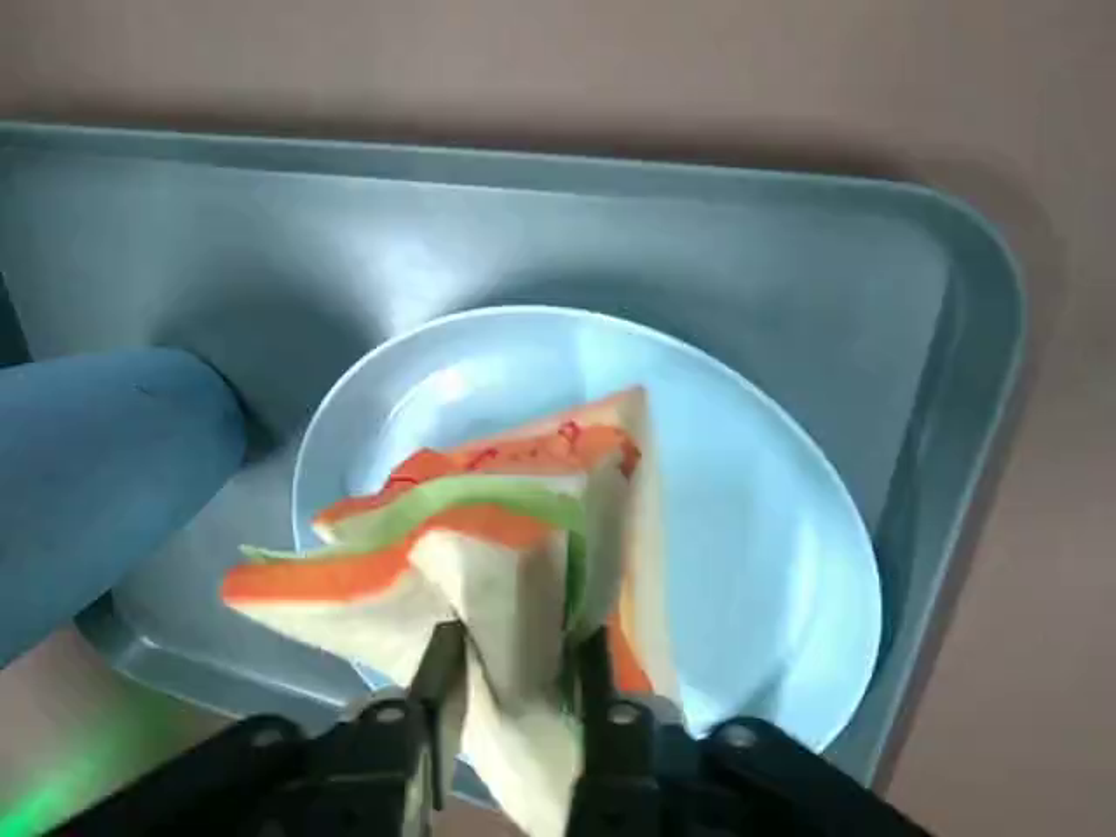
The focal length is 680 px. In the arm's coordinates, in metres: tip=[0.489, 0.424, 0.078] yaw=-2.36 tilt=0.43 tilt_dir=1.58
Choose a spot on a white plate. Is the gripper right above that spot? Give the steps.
White plate: pixel (748, 574)
Where the gripper would land: (523, 657)
Error right in the image ≈ 0.047 m
Error up in the image ≈ -0.009 m (measured parallel to the ground, though from here the point appears above the landing spot)
Image right, in the arm's axes = (cos(yaw), sin(yaw)) = (cos(-2.36), sin(-2.36)) = (-0.710, -0.704)
Image up, in the arm's axes = (-sin(yaw), cos(yaw)) = (0.704, -0.710)
Move = error right * image right + error up * image up = 0.047 * (-0.710, -0.704) + (-0.009) * (0.704, -0.710) = (-0.040, -0.027) m
Goal = tip + move = (0.489, 0.424) + (-0.040, -0.027) = (0.449, 0.397) m
Length of the move = sqrt((-0.040)^2 + (-0.027)^2) = 0.048 m
Lined up (within 0.02 m)? 0.048 >= 0.02, so no
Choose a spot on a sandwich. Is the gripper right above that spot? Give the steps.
Sandwich: pixel (496, 560)
Where the gripper would land: (523, 657)
Error right in the image ≈ 0.000 m
Error up in the image ≈ 0.035 m
Image right, in the arm's axes = (cos(yaw), sin(yaw)) = (cos(-2.36), sin(-2.36)) = (-0.710, -0.704)
Image up, in the arm's axes = (-sin(yaw), cos(yaw)) = (0.704, -0.710)
Move = error right * image right + error up * image up = 0.000 * (-0.710, -0.704) + 0.035 * (0.704, -0.710) = (0.025, -0.025) m
Goal = tip + move = (0.489, 0.424) + (0.025, -0.025) = (0.514, 0.399) m
Length of the move = sqrt(0.025^2 + (-0.025)^2) = 0.035 m
Lined up (within 0.02 m)? 0.035 >= 0.02, so no
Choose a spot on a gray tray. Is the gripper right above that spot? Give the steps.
Gray tray: pixel (734, 229)
Where the gripper would land: (523, 657)
Error right in the image ≈ 0.034 m
Error up in the image ≈ 0.089 m
Image right, in the arm's axes = (cos(yaw), sin(yaw)) = (cos(-2.36), sin(-2.36)) = (-0.710, -0.704)
Image up, in the arm's axes = (-sin(yaw), cos(yaw)) = (0.704, -0.710)
Move = error right * image right + error up * image up = 0.034 * (-0.710, -0.704) + 0.089 * (0.704, -0.710) = (0.039, -0.087) m
Goal = tip + move = (0.489, 0.424) + (0.039, -0.087) = (0.528, 0.337) m
Length of the move = sqrt(0.039^2 + (-0.087)^2) = 0.095 m
Lined up (within 0.02 m)? 0.095 >= 0.02, so no
